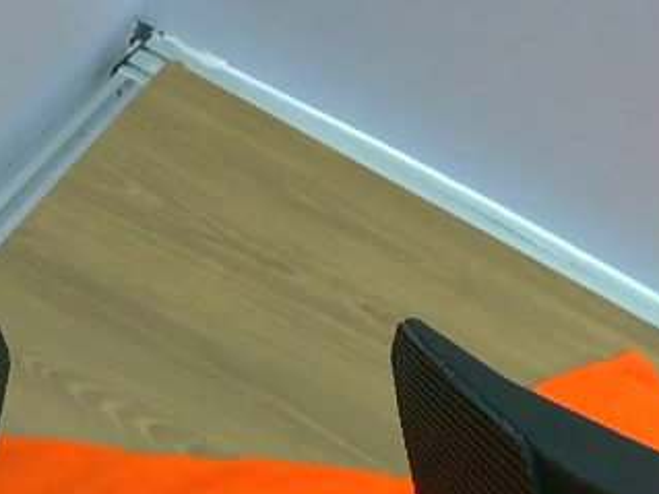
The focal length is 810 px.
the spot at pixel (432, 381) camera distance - 0.127 metres.
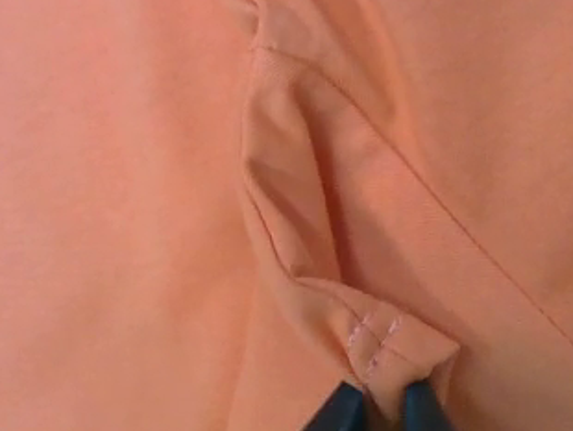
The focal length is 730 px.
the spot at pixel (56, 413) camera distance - 0.195 metres.
